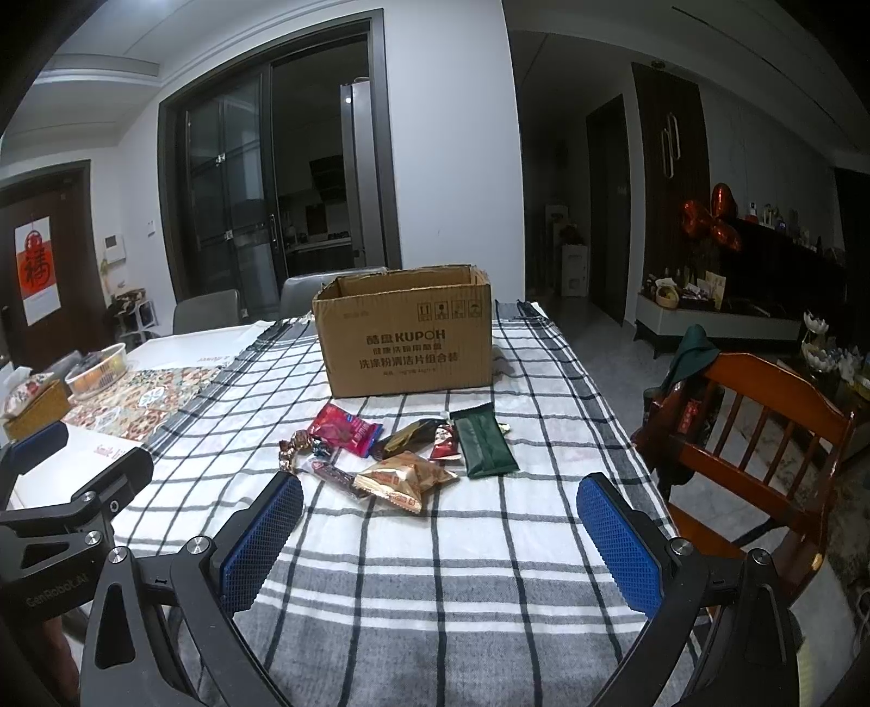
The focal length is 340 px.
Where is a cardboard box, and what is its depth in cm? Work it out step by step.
Pixel: (400, 330)
Endpoints: (319, 337), (491, 323)
Apparent span = sqrt((491 - 319)^2 + (337 - 323)^2) = 173 px
Actual span: about 22.9 cm
Distance from the camera = focal length * actual span / apparent span = 340 * 22.9 / 173 = 45.0 cm
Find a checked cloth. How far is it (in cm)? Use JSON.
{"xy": [488, 597], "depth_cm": 20.5}
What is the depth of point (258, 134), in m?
1.300
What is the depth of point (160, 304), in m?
1.684
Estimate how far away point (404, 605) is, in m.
0.204
